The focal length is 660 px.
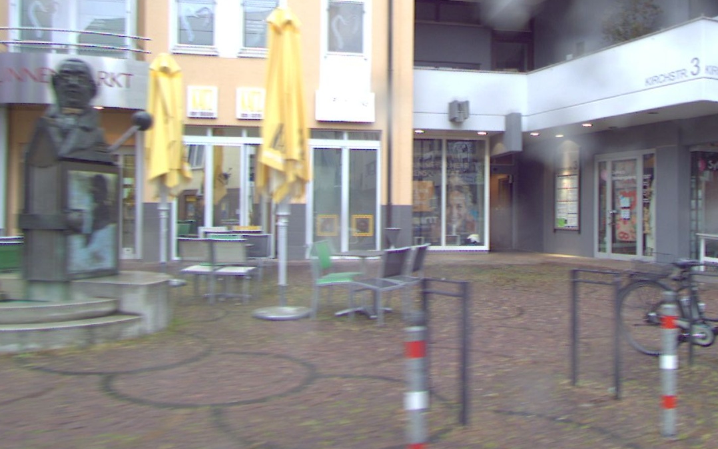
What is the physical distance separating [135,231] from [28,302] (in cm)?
855

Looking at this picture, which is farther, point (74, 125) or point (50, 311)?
point (74, 125)

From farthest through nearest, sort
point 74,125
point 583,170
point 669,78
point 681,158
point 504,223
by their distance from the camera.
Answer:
point 504,223 > point 583,170 > point 681,158 > point 669,78 > point 74,125

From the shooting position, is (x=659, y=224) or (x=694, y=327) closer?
(x=694, y=327)

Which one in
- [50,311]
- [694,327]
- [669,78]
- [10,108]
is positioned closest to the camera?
[694,327]

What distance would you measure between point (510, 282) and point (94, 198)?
632 cm

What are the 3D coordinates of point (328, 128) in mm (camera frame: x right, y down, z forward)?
(-680, -2132, 15218)

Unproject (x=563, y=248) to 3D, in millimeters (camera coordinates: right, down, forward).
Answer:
(5304, 587, 16678)

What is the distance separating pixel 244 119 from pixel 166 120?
4.15 metres

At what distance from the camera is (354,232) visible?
49.7ft

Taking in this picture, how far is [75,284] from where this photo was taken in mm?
6839

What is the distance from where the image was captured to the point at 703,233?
13147mm

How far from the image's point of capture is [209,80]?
14434 millimetres

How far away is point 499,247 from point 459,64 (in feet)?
16.2

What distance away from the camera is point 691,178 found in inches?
539

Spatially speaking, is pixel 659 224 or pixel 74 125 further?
pixel 659 224

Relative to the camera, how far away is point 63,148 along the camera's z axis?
22.5ft

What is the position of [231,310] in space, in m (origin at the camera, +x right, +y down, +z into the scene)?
(-1.58, 1.02, 8.41)

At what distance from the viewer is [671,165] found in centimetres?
1340

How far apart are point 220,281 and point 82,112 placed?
318cm

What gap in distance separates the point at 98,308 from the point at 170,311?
3.59 ft

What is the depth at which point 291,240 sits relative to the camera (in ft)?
48.2

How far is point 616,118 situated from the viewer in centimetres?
1421
